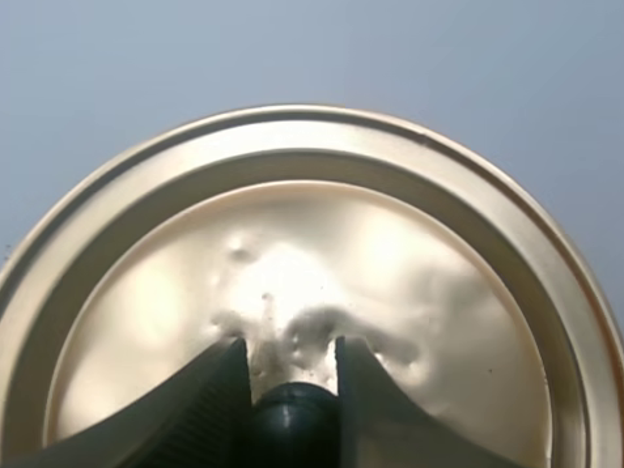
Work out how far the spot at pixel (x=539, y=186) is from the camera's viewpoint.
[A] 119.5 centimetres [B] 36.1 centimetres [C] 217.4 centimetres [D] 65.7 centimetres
B
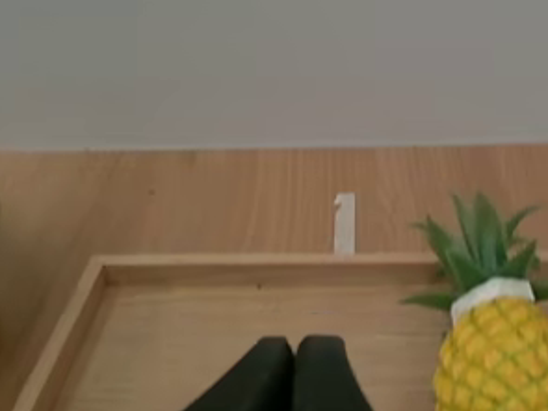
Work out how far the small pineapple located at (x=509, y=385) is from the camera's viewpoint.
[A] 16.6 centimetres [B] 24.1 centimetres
B
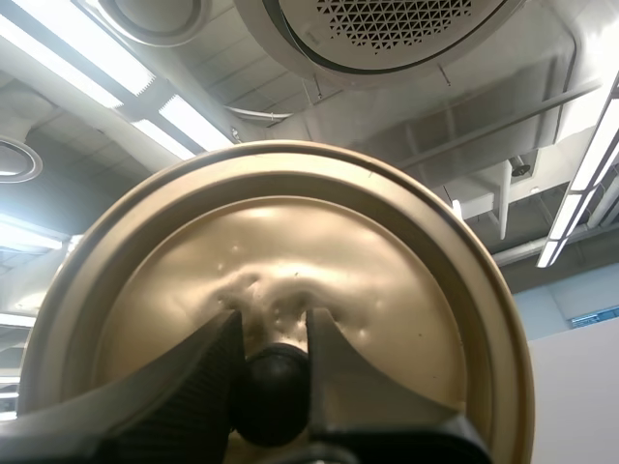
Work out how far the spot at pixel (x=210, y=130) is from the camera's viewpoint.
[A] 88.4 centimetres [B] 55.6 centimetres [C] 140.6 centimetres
C
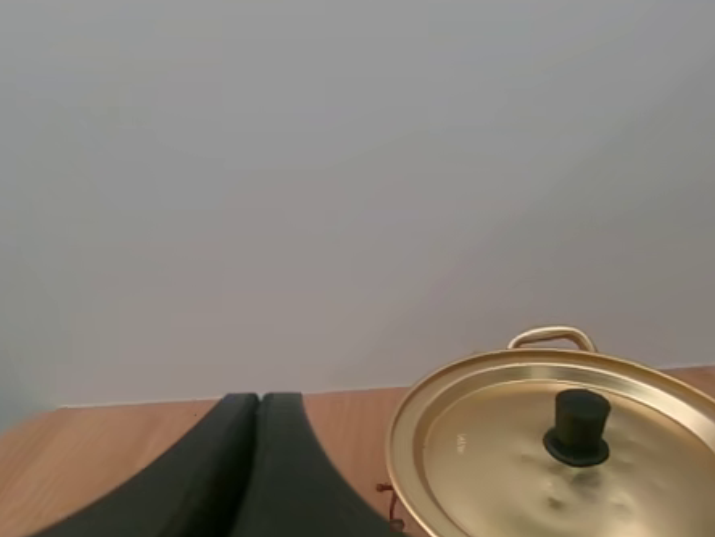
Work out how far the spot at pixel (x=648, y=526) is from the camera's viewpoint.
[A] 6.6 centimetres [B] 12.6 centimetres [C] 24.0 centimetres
C
